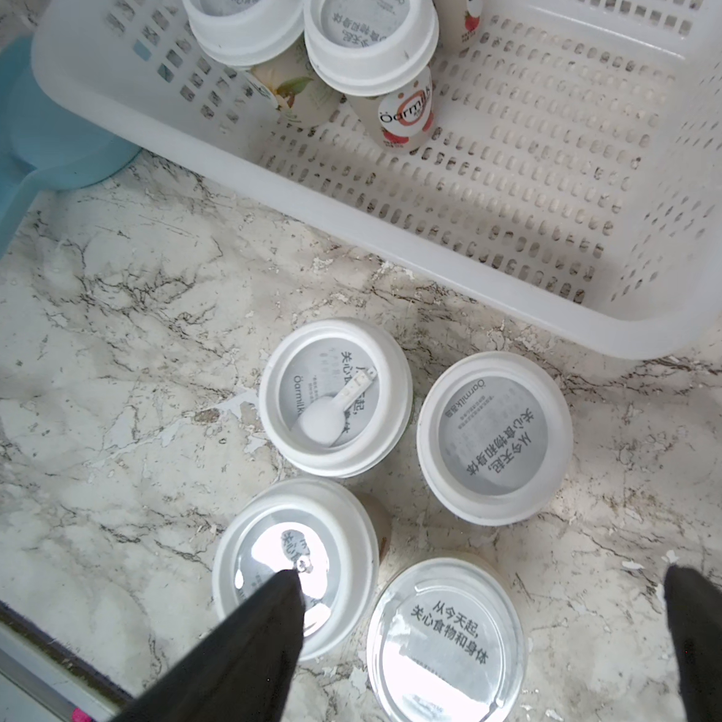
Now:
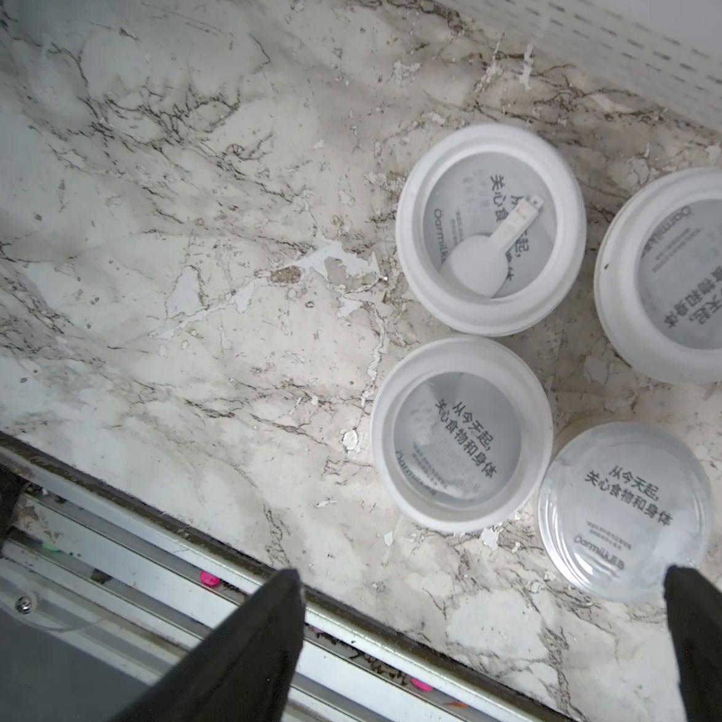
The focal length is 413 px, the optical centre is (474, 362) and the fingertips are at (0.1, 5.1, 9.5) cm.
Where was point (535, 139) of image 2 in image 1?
[368, 329]
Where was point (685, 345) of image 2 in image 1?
[474, 491]
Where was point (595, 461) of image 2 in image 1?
[420, 595]
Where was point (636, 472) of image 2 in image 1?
[458, 608]
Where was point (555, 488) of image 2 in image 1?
[385, 622]
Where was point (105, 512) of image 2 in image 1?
out of view
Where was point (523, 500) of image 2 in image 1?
[345, 633]
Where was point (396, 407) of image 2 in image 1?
[237, 541]
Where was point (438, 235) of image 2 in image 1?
[296, 395]
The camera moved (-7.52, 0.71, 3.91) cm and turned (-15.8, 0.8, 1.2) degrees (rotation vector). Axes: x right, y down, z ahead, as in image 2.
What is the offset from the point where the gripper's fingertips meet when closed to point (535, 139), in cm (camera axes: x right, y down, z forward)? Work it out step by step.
Match in image 1: (368, 329)
Lens distortion: small
With the camera's turn undone = (368, 329) rotated by (15.8, -0.8, -1.2) degrees = (353, 211)
Disparity in x = 353 - 535 = -182 px
Pixels from centre = 353 - 474 = -121 px
Depth = (focal length · move right - pixels from centre · move ahead) / disparity = (413 · (-7.52) - (-121) · 3.91) / (-182) = (-3105.76 - (-473.11)) / (-182) = -2632.65 / (-182) = 14.5 cm
Right of the camera ≈ 2.2 cm
Down from the camera ≈ -7.3 cm
From the fingertips = (right, down, depth) - fingertips = (2.2, -7.3, 14.5) - (0.1, 5.1, 9.5) = (2.1, -12.4, 5.0) cm
Between the fingers? no
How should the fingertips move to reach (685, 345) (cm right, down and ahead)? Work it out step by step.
Match in image 1: (474, 491)
Lens distortion: small
With the camera's turn undone = (474, 491) rotated by (15.8, -0.8, -1.2) degrees = (470, 373)
Disparity in x = 470 - 685 = -215 px
Pixels from centre = 470 - 474 = -4 px
Depth = (focal length · move right - pixels from centre · move ahead) / disparity = (413 · (-7.52) - (-4) · 3.91) / (-215) = (-3105.76 - (-15.64)) / (-215) = -3090.12 / (-215) = 14.4 cm
Right of the camera = (x - centre x) · depth / focal length = (685 - 474) · 14.4 / 413 = 7.4 cm
Down from the camera = (y - centre y) · depth / focal length = (345 - 362) · 14.4 / 413 = -0.6 cm
From the fingertips = (right, down, depth) - fingertips = (7.4, -0.6, 14.4) - (0.1, 5.1, 9.5) = (7.3, -5.7, 4.9) cm
Between the fingers? no
